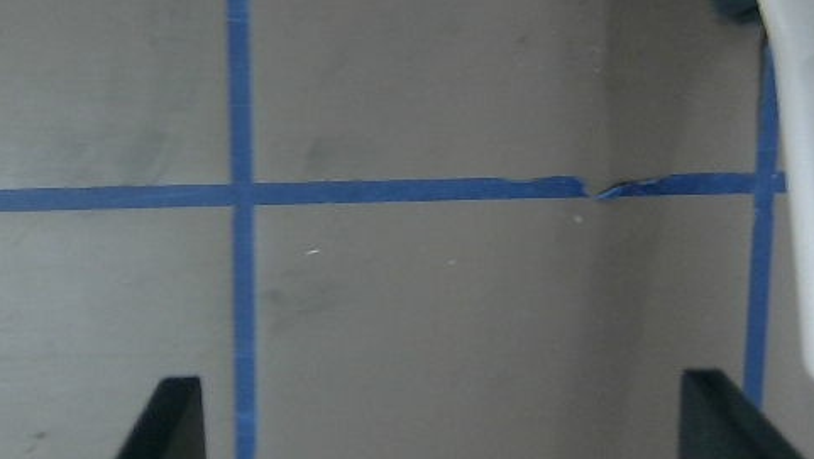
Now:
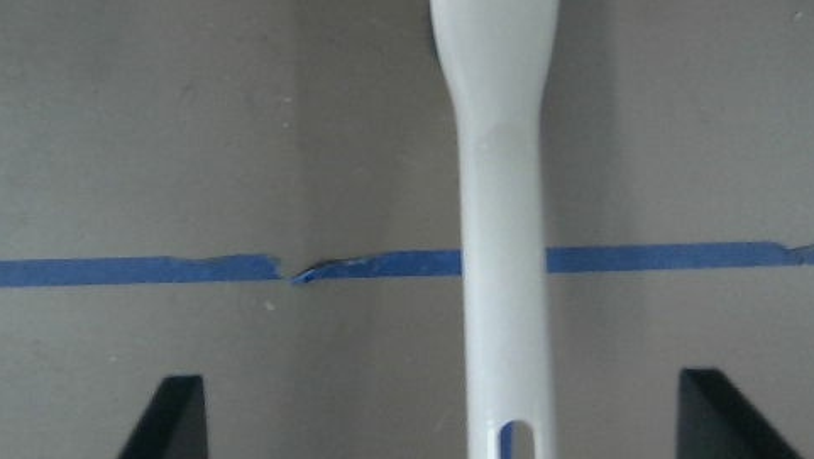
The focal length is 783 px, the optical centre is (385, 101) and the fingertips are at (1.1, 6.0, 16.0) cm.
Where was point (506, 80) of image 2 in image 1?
out of view
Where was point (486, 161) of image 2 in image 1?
[809, 79]
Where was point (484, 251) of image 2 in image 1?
[813, 146]
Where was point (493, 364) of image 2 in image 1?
out of view
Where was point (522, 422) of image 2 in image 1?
out of view
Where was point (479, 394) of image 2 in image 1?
out of view
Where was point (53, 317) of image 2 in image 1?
[406, 227]
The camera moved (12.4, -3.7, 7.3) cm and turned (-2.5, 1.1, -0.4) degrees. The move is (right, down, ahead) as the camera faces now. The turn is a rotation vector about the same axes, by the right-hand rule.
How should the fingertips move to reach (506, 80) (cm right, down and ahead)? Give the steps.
Match in image 1: out of view, so can't triangulate
Depth ≈ 22.6 cm
Right of the camera = (x - centre x) · depth / focal length = (506 - 385) · 22.6 / 783 = 3.5 cm
Down from the camera = (y - centre y) · depth / focal length = (80 - 101) · 22.6 / 783 = -0.6 cm
From the fingertips = (right, down, depth) - fingertips = (3.5, -0.6, 22.6) - (1.1, 6.0, 16.0) = (2.4, -6.6, 6.6) cm
Would the fingertips close on that exact spot? no
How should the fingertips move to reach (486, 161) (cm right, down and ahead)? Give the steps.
Match in image 1: (809, 79)
Lens distortion: small
With the camera's turn undone = (809, 79) rotated by (2.5, -1.1, 0.4) degrees = (791, 48)
Disparity in x = 791 - 486 = 305 px
Pixels from centre = 791 - 385 = 406 px
Depth = (focal length · move right - pixels from centre · move ahead) / disparity = (783 · 12.4 - 406 · 7.3) / 305 = (9709.2 - 2963.8) / 305 = 6745.4 / 305 = 22.1 cm
Right of the camera = (x - centre x) · depth / focal length = (486 - 385) · 22.1 / 783 = 2.9 cm
Down from the camera = (y - centre y) · depth / focal length = (161 - 101) · 22.1 / 783 = 1.7 cm
From the fingertips = (right, down, depth) - fingertips = (2.9, 1.7, 22.1) - (1.1, 6.0, 16.0) = (1.8, -4.3, 6.1) cm
Would the fingertips close on that exact spot? no
